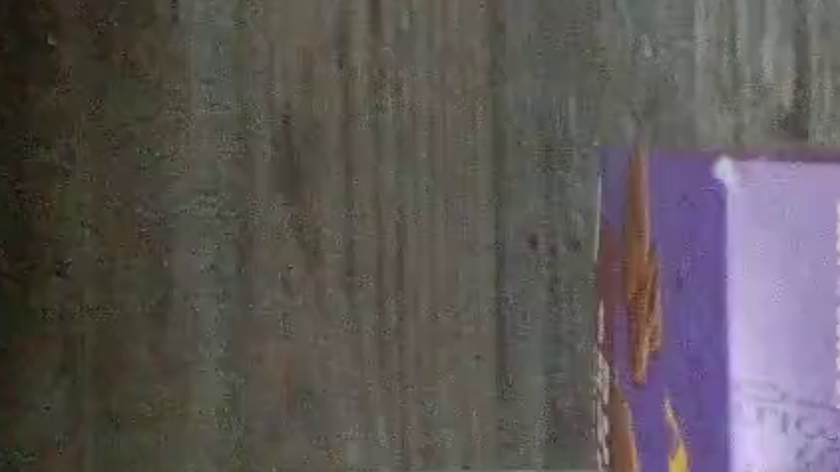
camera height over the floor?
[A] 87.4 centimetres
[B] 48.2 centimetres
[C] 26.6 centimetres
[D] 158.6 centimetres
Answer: B
